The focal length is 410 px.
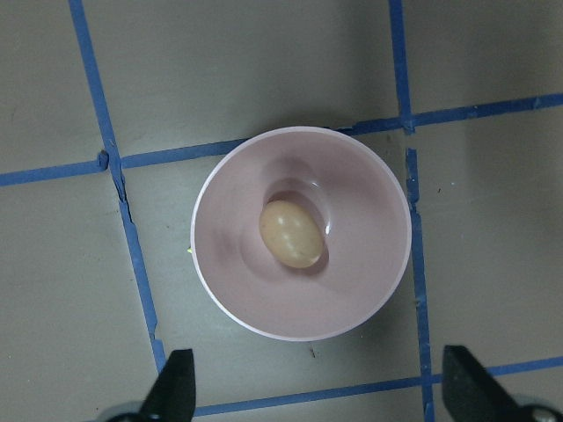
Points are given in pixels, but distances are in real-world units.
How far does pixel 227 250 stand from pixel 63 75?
0.18 m

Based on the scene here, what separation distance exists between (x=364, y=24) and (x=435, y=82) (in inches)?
2.82

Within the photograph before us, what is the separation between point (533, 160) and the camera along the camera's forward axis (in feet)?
1.10

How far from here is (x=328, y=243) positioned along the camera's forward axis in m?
0.34

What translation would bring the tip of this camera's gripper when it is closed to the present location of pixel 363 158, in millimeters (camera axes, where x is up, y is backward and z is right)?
(93, -110, 41)

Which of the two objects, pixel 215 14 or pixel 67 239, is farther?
pixel 67 239

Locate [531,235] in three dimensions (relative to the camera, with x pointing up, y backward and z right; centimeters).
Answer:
(-1.9, -35.1, 21.3)

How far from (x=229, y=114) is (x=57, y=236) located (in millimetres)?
177

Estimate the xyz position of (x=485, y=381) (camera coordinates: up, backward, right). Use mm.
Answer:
(-50, -119, 59)

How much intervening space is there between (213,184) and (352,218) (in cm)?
11.8

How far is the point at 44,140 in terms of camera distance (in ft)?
1.06

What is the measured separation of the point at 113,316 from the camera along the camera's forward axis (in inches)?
14.13

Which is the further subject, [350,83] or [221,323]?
[221,323]

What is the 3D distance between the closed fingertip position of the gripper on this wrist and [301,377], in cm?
23.7

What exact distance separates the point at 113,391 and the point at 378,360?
0.806 ft

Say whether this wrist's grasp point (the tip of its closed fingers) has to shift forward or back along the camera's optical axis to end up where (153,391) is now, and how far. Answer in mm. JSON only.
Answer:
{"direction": "back", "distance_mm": 42}

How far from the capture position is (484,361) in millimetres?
377

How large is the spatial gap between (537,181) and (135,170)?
1.088ft

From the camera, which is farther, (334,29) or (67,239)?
(67,239)

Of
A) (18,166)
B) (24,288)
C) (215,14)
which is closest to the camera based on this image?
(215,14)

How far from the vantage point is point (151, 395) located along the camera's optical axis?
0.12 m

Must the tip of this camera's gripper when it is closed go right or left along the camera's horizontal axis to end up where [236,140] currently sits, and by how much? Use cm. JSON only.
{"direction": "left", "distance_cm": 5.1}

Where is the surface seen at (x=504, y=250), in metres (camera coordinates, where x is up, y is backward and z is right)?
(-0.033, -0.353, 0.191)

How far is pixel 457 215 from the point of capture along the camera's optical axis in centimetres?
34.6

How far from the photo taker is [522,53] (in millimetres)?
317

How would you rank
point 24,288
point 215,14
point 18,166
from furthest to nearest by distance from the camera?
point 24,288 > point 18,166 > point 215,14

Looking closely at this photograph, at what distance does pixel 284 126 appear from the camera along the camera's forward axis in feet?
1.07
